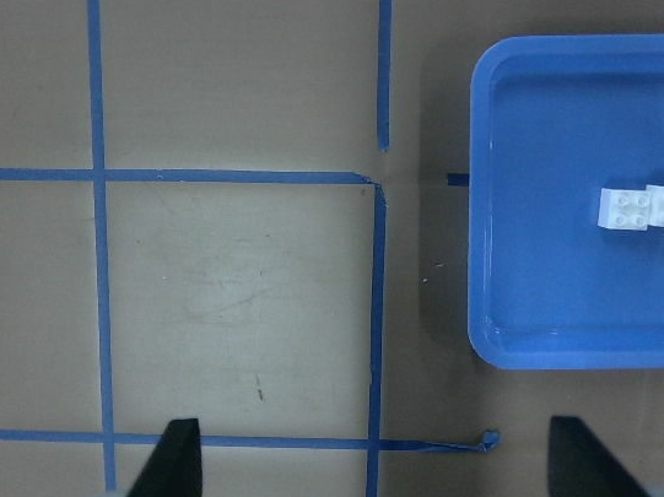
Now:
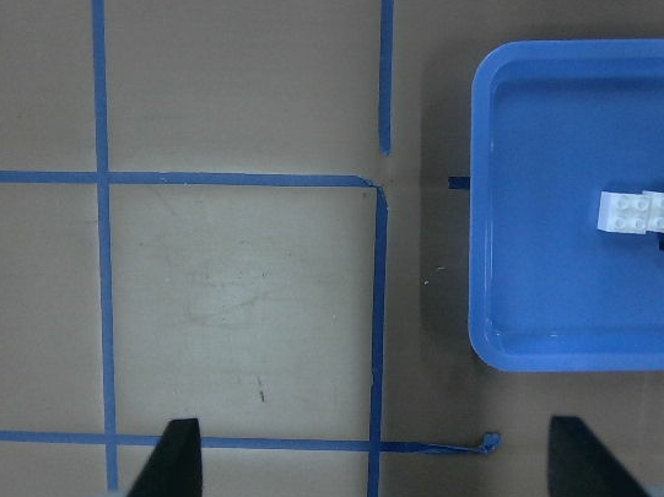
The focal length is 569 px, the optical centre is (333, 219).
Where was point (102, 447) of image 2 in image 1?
[99, 446]
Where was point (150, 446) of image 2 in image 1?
[148, 445]
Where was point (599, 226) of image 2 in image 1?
[599, 223]
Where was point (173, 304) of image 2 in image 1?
[171, 303]
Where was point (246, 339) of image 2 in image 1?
[244, 337]
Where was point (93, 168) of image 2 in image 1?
[89, 166]
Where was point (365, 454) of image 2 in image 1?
[364, 453]
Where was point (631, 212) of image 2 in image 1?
[632, 209]
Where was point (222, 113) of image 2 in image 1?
[219, 110]
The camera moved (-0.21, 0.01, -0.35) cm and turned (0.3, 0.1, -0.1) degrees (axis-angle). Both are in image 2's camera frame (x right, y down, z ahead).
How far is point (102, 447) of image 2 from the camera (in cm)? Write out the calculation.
In image 1: (99, 446)
Lens distortion: small
Without the rotation = (99, 446) rotated by (-0.3, -0.1, 0.1) degrees = (97, 449)
Disparity in x = 97 - 102 = -5 px, too small to triangulate
Estimated depth: about 52.0 cm
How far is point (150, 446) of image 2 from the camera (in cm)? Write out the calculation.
In image 1: (148, 445)
Lens distortion: small
Without the rotation = (148, 445) rotated by (-0.3, -0.1, 0.1) degrees = (146, 448)
Disparity in x = 146 - 150 = -4 px, too small to triangulate
Estimated depth: about 51.9 cm
